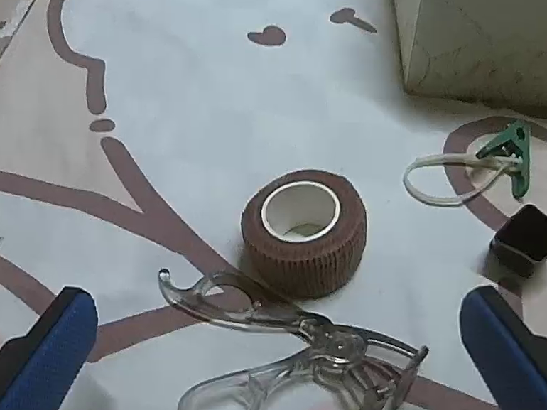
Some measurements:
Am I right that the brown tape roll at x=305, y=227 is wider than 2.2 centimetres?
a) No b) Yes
b
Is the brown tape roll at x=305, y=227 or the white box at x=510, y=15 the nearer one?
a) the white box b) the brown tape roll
b
